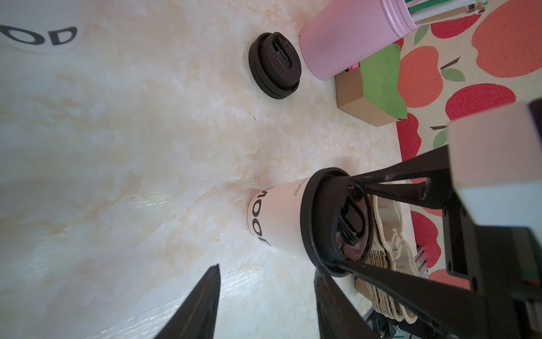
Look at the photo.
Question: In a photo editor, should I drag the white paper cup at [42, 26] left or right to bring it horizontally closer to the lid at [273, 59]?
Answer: right

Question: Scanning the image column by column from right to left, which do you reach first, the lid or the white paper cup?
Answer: the lid

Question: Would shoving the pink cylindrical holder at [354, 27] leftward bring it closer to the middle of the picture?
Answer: yes

